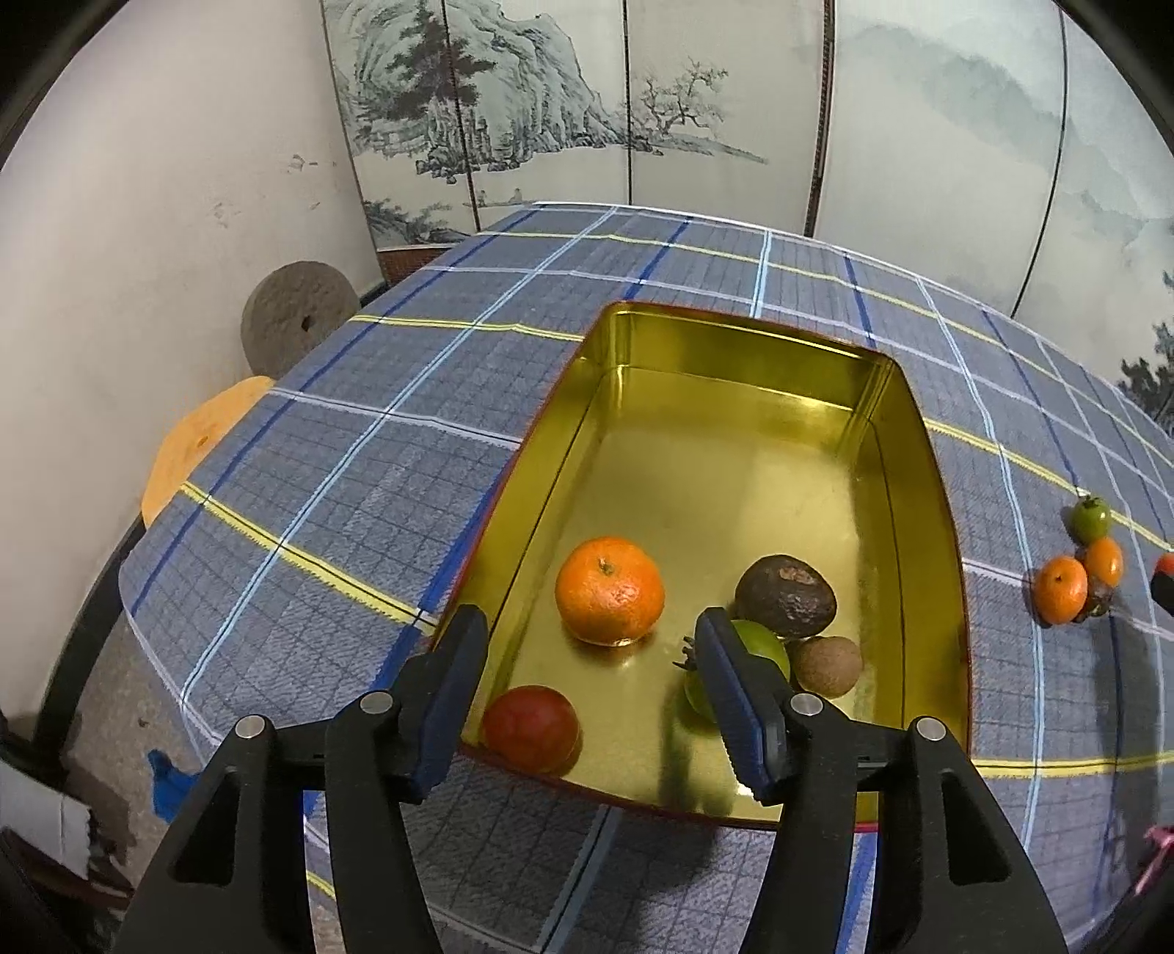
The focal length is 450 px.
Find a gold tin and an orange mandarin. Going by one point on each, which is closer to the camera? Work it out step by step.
Gold tin: pixel (918, 456), depth ~ 17.4 cm
Orange mandarin: pixel (610, 599), depth ~ 15.1 cm
Compare the depths: 15.1 < 17.4
Closer to the camera: orange mandarin
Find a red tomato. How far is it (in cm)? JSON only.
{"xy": [533, 727], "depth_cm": 12.7}
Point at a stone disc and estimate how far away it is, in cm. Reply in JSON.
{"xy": [298, 320], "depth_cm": 117.2}
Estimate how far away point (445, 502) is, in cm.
22.0
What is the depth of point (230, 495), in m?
0.232
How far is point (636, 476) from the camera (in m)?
0.222
